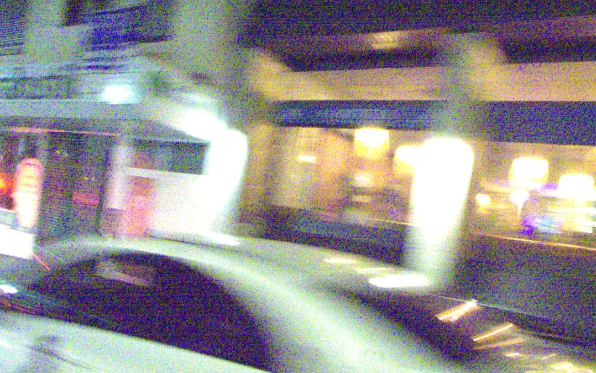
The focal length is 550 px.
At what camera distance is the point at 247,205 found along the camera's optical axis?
31.8 ft

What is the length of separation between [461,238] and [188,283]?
582 centimetres

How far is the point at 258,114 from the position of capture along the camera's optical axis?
9646mm

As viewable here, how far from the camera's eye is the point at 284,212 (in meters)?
10.0

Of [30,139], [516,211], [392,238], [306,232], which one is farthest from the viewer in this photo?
[516,211]

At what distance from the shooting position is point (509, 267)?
23.8ft

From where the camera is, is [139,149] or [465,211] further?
[139,149]

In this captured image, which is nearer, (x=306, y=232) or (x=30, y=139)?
(x=306, y=232)

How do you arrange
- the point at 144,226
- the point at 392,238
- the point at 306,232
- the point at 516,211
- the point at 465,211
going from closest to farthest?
the point at 465,211, the point at 392,238, the point at 306,232, the point at 144,226, the point at 516,211

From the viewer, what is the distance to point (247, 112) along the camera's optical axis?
9438 millimetres

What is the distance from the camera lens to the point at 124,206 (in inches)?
436

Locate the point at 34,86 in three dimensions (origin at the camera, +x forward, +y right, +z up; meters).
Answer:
(10.26, -4.68, 1.68)

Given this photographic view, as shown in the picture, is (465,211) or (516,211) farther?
(516,211)

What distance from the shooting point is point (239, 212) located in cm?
941

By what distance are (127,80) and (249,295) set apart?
421 centimetres

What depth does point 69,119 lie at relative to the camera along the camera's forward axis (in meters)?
9.88

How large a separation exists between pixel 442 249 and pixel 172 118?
4672 mm

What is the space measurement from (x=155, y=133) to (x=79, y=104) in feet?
4.08

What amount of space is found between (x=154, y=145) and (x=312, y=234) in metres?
3.63

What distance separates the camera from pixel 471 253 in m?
7.65

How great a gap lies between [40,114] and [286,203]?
467cm

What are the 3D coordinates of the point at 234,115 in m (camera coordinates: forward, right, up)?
(9.54, -1.07, 1.13)

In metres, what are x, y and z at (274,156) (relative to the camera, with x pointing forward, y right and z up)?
(10.00, -0.42, 0.49)
